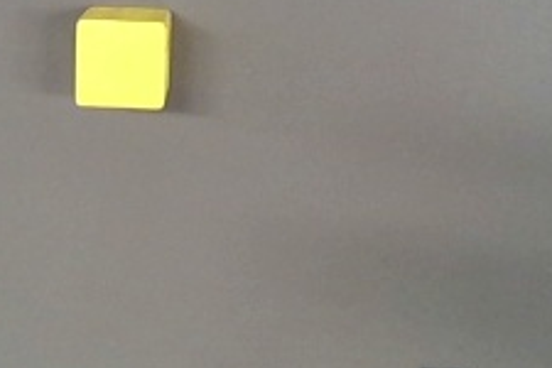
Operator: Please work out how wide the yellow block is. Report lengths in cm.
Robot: Somewhere near 5 cm.
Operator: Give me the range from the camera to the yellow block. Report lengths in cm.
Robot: It's roughly 52 cm from the lens.
